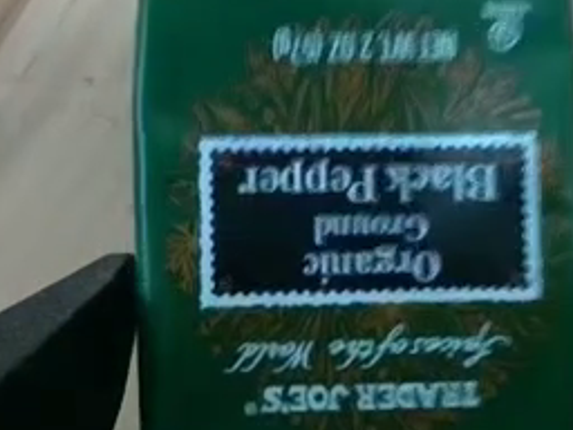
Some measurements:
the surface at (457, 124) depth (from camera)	8.6 centimetres.
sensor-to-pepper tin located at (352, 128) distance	8.7 centimetres.
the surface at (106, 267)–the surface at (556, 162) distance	6.0 centimetres.
